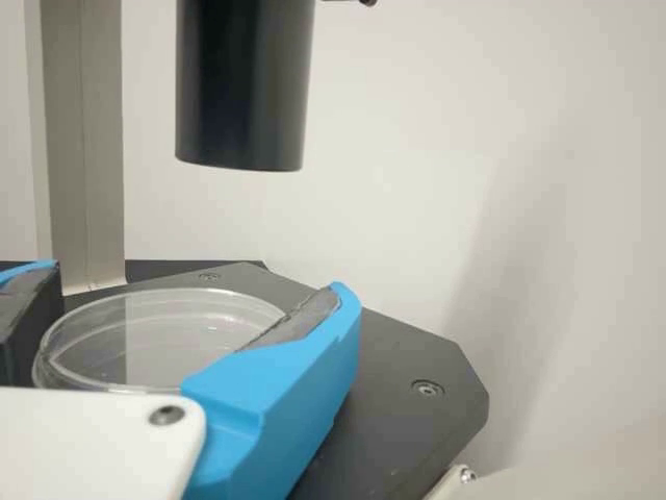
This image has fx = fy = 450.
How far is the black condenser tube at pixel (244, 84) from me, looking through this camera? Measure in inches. 5.3 inches
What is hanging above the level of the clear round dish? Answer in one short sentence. A black cylinder hangs above the level of the dish.
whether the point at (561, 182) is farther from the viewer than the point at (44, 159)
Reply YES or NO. YES
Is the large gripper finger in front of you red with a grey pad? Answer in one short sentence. No, the finger is blue with a grey pad.
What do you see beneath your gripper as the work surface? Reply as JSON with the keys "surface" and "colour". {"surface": "flat platform with angled corners", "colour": "dark grey"}
